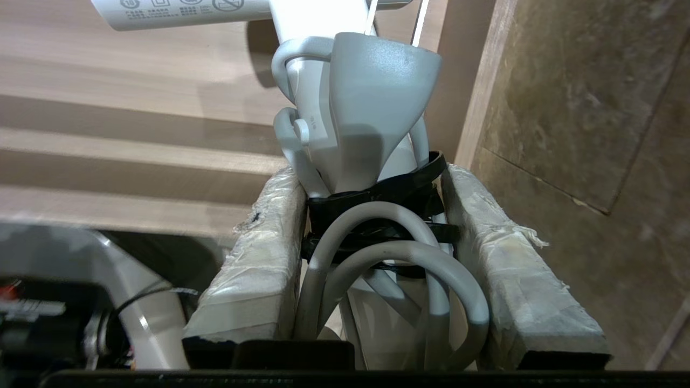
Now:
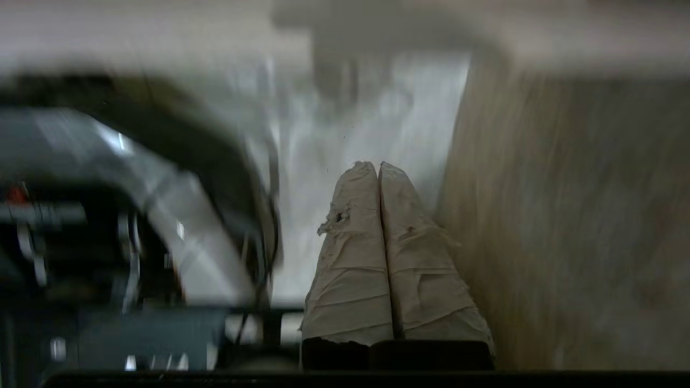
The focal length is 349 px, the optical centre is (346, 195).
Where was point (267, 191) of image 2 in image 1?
hidden
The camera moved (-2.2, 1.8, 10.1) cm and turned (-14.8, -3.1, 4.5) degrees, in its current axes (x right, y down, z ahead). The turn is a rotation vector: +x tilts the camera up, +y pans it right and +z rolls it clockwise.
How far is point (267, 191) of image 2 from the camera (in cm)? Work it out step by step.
In image 1: hidden, so can't triangulate
Depth ≈ 71.4 cm
